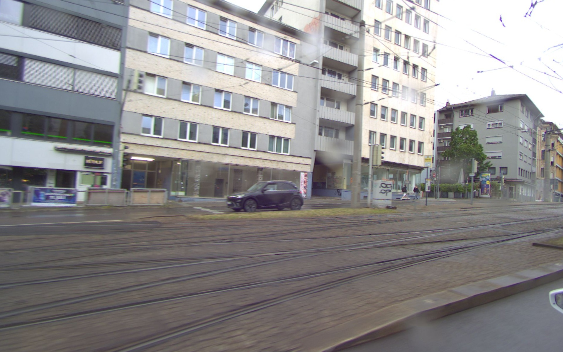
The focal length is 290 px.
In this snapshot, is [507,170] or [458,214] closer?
[458,214]

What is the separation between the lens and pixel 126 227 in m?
8.22

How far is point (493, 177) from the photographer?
2010 inches

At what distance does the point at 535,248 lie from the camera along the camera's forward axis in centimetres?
609

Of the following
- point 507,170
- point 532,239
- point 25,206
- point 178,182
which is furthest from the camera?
point 507,170

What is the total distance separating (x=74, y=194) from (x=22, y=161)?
4.42m

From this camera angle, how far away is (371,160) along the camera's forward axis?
16.6 meters

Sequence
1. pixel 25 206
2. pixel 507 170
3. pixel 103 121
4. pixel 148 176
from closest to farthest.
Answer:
pixel 25 206, pixel 103 121, pixel 148 176, pixel 507 170

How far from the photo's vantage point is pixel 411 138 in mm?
32819

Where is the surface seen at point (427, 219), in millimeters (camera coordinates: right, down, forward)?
(5399, 1479, 10829)

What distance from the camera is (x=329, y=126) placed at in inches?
1058

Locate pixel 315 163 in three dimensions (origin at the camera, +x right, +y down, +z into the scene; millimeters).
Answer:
(3682, -1596, 33166)

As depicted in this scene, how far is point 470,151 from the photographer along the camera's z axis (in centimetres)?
5280

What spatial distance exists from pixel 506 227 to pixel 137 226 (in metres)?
11.4

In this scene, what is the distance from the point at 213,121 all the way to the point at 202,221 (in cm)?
1401

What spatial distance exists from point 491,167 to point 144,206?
57.8 meters

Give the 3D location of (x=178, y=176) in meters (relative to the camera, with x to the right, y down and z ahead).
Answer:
(-8.24, -0.12, 22.68)

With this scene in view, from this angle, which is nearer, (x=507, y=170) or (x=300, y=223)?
(x=300, y=223)

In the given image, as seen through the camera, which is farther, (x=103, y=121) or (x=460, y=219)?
(x=103, y=121)

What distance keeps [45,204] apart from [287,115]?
18.0 meters

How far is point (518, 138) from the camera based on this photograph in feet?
171

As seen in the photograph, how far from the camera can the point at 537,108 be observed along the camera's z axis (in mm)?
56500

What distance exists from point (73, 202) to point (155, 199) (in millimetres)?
4036
